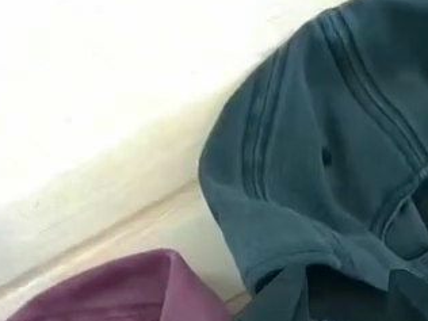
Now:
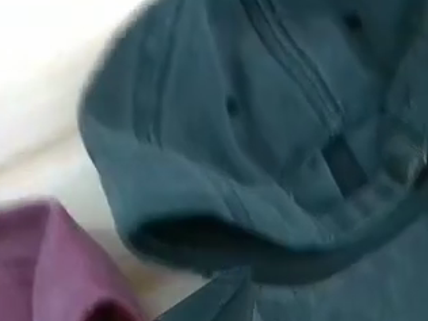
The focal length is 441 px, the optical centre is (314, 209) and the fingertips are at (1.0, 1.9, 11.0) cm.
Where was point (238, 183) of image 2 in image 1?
[335, 231]
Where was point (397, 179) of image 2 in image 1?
out of view
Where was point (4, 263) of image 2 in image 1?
[128, 307]
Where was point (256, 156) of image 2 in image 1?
[349, 204]
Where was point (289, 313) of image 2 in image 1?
out of view
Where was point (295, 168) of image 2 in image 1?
[387, 215]
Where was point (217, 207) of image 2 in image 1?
[328, 257]
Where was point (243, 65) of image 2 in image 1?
[336, 119]
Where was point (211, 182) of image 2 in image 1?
[319, 233]
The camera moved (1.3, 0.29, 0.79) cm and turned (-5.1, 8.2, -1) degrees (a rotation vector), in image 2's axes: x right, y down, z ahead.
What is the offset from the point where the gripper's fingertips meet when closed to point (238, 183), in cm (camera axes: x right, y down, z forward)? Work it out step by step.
Same point in image 1: (335, 231)
Lens distortion: small
Without the rotation = (335, 231) rotated by (5.1, -8.2, 1) degrees = (272, 191)
Parallax in x = 272 - 238 = 34 px
Pixels from centre = 272 - 314 = -42 px
Depth = (focal length * move right - pixels from centre * move ahead) / parallax = (441 * 1.3 - (-42) * 0.79) / 34 = (573.3 - (-33.18)) / 34 = 606.48 / 34 = 17.8 cm
Right of the camera = (x - centre x) * depth / focal length = (238 - 314) * 17.8 / 441 = -3.1 cm
Down from the camera = (y - centre y) * depth / focal length = (183 - 209) * 17.8 / 441 = -1.0 cm
From the fingertips = (right, down, depth) - fingertips = (-3.1, -1.0, 17.8) - (1.0, 1.9, 11.0) = (-4.1, -2.9, 6.8) cm
Would closing now pinch that exact spot? no
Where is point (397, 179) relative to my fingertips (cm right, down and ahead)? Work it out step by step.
Same point in image 1: out of view, so can't triangulate
Depth by eye ~ 20.7 cm
Right of the camera = (x - centre x) * depth / focal length = (397 - 314) * 20.7 / 441 = 3.9 cm
Down from the camera = (y - centre y) * depth / focal length = (179 - 209) * 20.7 / 441 = -1.4 cm
From the fingertips = (right, down, depth) - fingertips = (3.9, -1.4, 20.7) - (1.0, 1.9, 11.0) = (2.9, -3.3, 9.7) cm
Would closing now pinch that exact spot? no
